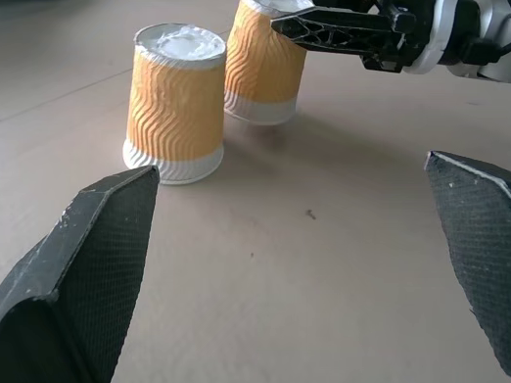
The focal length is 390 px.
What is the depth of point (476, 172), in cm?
8.0
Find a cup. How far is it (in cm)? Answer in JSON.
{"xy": [177, 83], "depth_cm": 21.7}
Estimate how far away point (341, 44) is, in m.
0.243
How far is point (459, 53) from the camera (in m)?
0.251
